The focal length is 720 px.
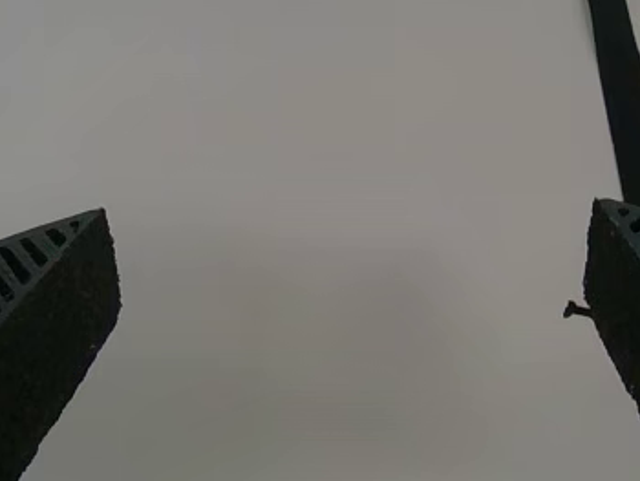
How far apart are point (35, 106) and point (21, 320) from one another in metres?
0.343

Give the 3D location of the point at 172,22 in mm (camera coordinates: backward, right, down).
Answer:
(-443, -88, -132)

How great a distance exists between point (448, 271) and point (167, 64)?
0.689ft

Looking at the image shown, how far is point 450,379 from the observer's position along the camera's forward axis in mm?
288

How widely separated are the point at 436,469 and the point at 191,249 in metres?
0.149

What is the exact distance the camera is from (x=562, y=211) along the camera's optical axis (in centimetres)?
33.2

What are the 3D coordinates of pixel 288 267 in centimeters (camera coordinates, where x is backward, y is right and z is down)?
(-32.7, -1.4, 1.2)

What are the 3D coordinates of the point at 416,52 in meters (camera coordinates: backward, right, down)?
(-0.408, 0.055, -0.108)

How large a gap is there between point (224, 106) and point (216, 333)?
0.139 metres

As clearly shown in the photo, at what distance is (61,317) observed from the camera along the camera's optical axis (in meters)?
0.106

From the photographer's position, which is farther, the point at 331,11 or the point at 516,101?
the point at 331,11

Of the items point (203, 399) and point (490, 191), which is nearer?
point (203, 399)

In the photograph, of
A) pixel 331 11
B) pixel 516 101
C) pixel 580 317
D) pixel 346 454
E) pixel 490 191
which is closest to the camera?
pixel 346 454

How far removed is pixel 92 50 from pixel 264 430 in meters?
0.264

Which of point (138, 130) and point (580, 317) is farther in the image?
point (138, 130)

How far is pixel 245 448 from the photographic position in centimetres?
28.0

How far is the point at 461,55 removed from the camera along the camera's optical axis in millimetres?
403

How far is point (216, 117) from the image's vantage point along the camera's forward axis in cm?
39.0

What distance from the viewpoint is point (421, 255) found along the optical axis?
1.064 feet

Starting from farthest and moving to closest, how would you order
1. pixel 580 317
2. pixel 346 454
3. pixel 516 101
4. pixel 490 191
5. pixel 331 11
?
pixel 331 11
pixel 516 101
pixel 490 191
pixel 580 317
pixel 346 454

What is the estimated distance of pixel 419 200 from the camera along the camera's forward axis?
34.4cm

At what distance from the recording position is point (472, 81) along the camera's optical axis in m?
0.390

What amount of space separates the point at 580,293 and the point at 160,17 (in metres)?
0.300
